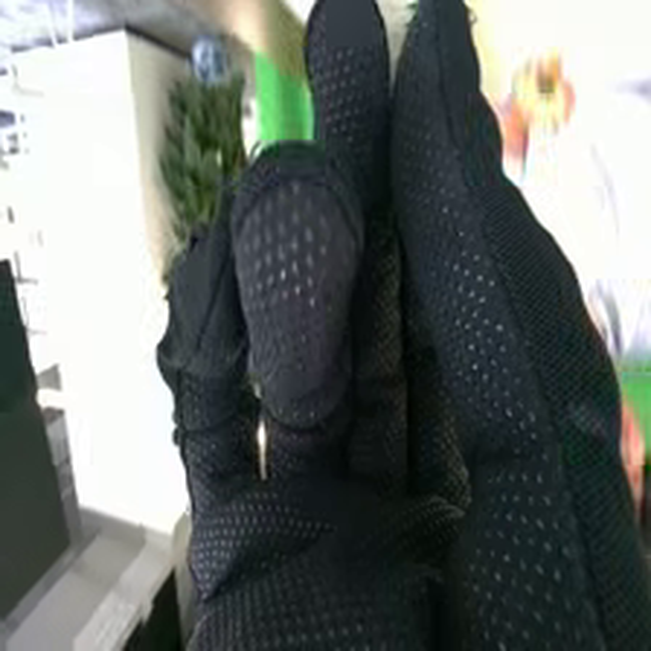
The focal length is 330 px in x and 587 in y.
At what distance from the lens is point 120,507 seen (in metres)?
2.005

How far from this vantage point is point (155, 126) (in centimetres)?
159.5

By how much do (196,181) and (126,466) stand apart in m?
1.037

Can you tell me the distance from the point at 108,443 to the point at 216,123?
1.221 m

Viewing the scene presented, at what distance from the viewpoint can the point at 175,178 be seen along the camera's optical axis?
5.747ft

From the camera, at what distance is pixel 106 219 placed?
1607 mm

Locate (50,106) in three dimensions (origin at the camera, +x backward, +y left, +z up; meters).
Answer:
(-1.524, 1.301, 0.572)

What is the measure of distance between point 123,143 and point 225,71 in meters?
0.531

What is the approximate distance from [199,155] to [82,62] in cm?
52.7

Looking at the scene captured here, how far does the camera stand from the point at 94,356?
178.4 cm

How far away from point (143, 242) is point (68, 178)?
15.36 inches

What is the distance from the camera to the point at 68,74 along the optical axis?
4.868ft

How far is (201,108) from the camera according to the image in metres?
1.725

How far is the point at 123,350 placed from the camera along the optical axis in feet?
5.770

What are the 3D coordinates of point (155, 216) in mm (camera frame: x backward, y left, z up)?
(-1674, 887, 307)

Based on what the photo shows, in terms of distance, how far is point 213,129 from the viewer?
177.8 cm

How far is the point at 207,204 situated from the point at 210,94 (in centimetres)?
33.6

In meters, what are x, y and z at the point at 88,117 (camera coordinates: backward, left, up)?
(-1.510, 1.114, 0.536)
